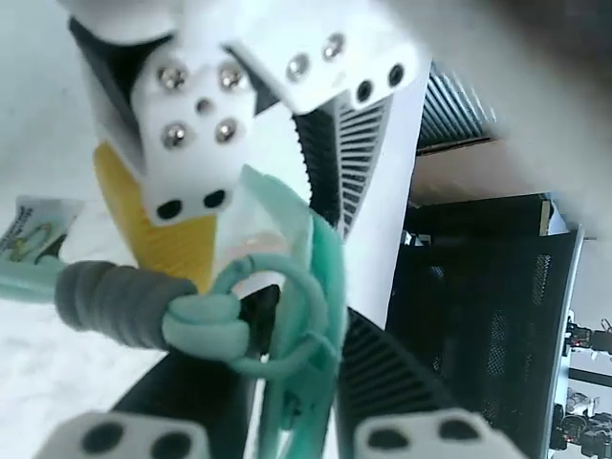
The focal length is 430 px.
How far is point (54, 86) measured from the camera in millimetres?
235

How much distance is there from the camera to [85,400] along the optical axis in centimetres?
26.0

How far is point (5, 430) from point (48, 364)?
1.49 inches

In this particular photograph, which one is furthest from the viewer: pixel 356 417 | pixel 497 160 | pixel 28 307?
pixel 497 160

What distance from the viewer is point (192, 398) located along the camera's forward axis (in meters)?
0.09

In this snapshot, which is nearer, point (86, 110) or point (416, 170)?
point (86, 110)

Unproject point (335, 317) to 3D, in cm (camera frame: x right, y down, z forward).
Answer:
(0.5, 2.2, 10.5)

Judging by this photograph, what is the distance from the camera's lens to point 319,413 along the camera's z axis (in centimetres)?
10.0

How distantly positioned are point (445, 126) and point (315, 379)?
1056 mm

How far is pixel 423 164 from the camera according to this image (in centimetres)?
115.3

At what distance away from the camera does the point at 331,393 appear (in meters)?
0.10

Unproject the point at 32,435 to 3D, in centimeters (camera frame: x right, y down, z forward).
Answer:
(-15.6, 11.4, 23.7)

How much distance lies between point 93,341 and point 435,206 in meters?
1.32

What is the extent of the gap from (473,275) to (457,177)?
680mm

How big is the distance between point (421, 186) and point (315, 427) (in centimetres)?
125.1

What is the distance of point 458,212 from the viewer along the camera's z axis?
1414 millimetres

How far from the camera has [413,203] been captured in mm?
1449

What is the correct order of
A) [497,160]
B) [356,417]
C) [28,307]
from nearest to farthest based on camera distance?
[356,417], [28,307], [497,160]

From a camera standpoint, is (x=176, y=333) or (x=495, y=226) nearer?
(x=176, y=333)

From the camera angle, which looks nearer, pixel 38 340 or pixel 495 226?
pixel 38 340

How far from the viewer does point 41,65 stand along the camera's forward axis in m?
0.23

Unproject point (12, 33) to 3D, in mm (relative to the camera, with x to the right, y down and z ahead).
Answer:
(-153, -99, 217)

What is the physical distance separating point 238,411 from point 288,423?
0.55 inches
